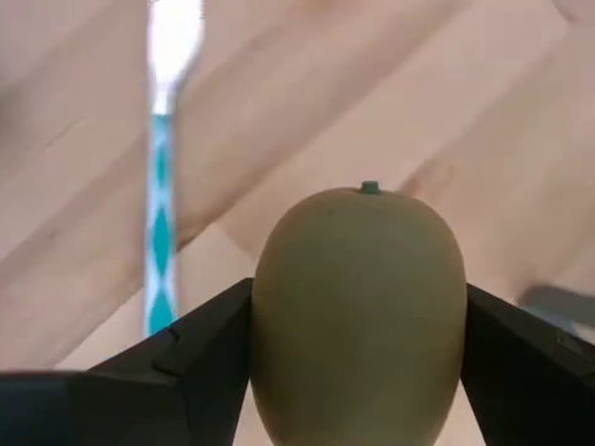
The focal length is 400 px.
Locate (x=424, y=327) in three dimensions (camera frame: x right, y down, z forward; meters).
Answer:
(0.025, 0.021, 0.077)

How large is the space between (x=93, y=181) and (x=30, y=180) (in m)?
0.023

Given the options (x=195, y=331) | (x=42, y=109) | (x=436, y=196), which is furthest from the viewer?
(x=436, y=196)

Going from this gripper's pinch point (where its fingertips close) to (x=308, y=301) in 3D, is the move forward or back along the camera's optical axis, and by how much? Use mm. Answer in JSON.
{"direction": "back", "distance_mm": 30}

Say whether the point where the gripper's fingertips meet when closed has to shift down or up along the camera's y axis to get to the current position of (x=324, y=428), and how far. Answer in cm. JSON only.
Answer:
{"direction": "down", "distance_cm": 2.2}

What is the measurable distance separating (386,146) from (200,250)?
9.5 centimetres

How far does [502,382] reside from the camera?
74 millimetres

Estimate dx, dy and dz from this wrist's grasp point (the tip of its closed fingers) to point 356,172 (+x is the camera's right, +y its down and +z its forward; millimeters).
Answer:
(10, -42, 73)

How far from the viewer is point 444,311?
0.079 m

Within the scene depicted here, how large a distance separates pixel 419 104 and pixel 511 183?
0.062 meters

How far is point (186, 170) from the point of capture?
17.1 centimetres

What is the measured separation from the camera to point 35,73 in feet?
0.529

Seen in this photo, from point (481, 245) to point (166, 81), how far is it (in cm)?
16.2

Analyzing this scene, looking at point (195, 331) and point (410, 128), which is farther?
point (410, 128)

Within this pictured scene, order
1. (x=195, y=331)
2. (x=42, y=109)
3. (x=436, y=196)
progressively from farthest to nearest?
(x=436, y=196)
(x=42, y=109)
(x=195, y=331)

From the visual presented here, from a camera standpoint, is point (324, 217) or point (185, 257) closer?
point (324, 217)

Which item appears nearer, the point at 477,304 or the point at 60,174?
the point at 477,304

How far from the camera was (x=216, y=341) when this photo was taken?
0.073 m

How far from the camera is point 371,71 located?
179 millimetres

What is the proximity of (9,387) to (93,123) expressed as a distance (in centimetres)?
15.2

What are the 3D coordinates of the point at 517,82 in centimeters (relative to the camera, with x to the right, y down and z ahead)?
(10.7, -6.9, 18.8)

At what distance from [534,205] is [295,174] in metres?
0.123

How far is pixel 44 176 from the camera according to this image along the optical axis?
0.541 ft

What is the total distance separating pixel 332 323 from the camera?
0.251 feet

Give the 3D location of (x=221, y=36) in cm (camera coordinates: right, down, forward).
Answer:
(-3.1, -7.8, 16.9)

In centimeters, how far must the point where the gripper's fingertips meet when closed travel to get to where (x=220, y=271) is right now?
8.6

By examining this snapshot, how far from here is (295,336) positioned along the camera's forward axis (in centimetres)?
7.9
